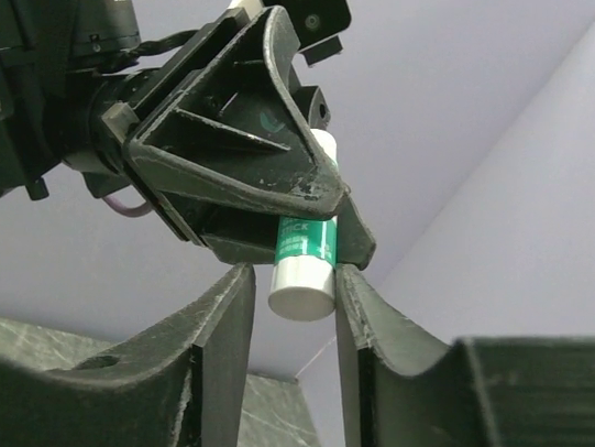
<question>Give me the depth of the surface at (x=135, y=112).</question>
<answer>Approximately 18.9cm.</answer>
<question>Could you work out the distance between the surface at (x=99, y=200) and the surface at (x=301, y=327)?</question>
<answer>Approximately 45.9cm.</answer>
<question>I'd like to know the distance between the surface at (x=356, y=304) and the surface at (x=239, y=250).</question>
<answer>Approximately 9.6cm.</answer>
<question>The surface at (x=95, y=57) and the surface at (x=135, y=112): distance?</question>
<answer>Approximately 7.9cm.</answer>
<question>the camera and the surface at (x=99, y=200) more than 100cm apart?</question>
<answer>No.</answer>
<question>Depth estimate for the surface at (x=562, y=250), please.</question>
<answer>Approximately 67.4cm.</answer>
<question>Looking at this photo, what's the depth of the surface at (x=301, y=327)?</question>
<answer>Approximately 94.8cm.</answer>
